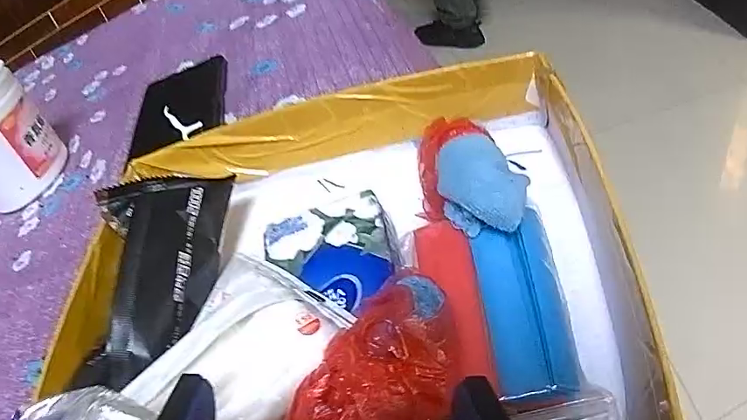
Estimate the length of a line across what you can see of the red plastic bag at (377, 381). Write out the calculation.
Real span: about 4.4 cm
Edge pixels: (298, 388), (453, 376)
Span in pixels = sqrt((453 - 298)^2 + (388 - 376)^2) = 155 px
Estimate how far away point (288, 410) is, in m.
0.15
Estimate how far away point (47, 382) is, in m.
0.21
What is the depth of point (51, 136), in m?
0.41
